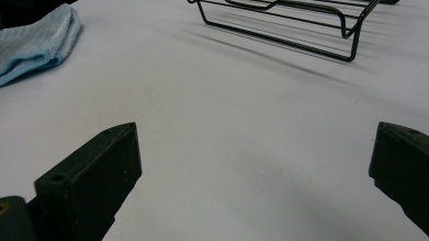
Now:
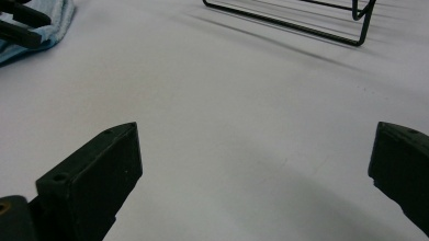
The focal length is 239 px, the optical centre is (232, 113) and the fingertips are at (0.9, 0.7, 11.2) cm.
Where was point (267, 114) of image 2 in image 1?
[263, 127]
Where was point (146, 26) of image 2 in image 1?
[149, 44]
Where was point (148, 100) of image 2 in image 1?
[150, 114]
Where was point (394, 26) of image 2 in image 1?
[383, 43]
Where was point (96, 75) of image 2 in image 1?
[100, 91]
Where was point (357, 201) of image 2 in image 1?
[349, 209]
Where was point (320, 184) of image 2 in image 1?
[315, 194]
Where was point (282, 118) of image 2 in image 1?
[278, 131]
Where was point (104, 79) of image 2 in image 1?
[109, 94]
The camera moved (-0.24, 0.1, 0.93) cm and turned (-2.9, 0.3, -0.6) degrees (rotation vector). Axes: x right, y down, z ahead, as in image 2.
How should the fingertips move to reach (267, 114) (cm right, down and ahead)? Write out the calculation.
In image 1: (263, 127)
Lens distortion: small
Corrected for the turn = (263, 127) rotated by (2.9, -0.3, 0.6) degrees = (262, 115)
Parallax in x = 262 - 267 = -5 px, too small to triangulate
Depth by eye ≈ 17.8 cm
Right of the camera = (x - centre x) · depth / focal length = (267 - 232) · 17.8 / 239 = 2.6 cm
Down from the camera = (y - centre y) · depth / focal length = (114 - 113) · 17.8 / 239 = 0.1 cm
From the fingertips = (right, down, depth) - fingertips = (2.6, 0.1, 17.8) - (0.9, 0.7, 11.2) = (1.7, -0.6, 6.6) cm
Would closing now pinch that exact spot? no
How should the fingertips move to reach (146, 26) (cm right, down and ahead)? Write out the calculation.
In image 1: (149, 44)
Lens distortion: small
Corrected for the turn = (149, 44) rotated by (2.9, -0.3, 0.6) degrees = (147, 30)
Parallax in y = 30 - 26 = 4 px, too small to triangulate
Depth by eye ≈ 30.7 cm
Right of the camera = (x - centre x) · depth / focal length = (146 - 232) · 30.7 / 239 = -11.0 cm
Down from the camera = (y - centre y) · depth / focal length = (26 - 113) · 30.7 / 239 = -11.2 cm
From the fingertips = (right, down, depth) - fingertips = (-11.0, -11.2, 30.7) - (0.9, 0.7, 11.2) = (-11.9, -11.9, 19.5) cm
Would closing now pinch that exact spot? no
